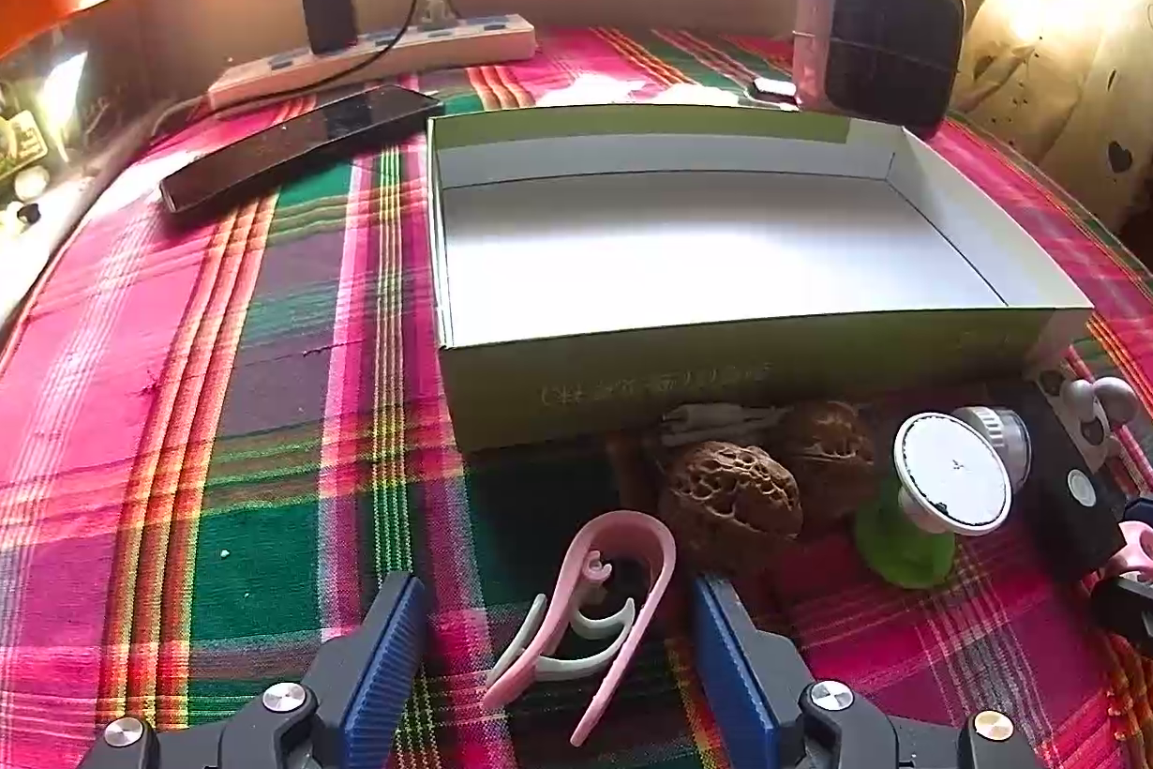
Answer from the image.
[request] does moving the cardboard box at (630, 262) to the pink clip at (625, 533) mean bringing it closer to the camera or farther from the camera?
[reply] Closer.
[request] Please state how far the walnut at (729, 503) has to travel left/right, up/down and forward/back, in directions relative to the camera, to get to the cardboard box at (630, 262). I need it in cm.
[reply] 0.9 cm left; 7.5 cm up; 8.2 cm forward.
[request] Tell me if the plaid cloth at (208, 439) is up or down from the cardboard box at (630, 262) in this photo.
[reply] Down.
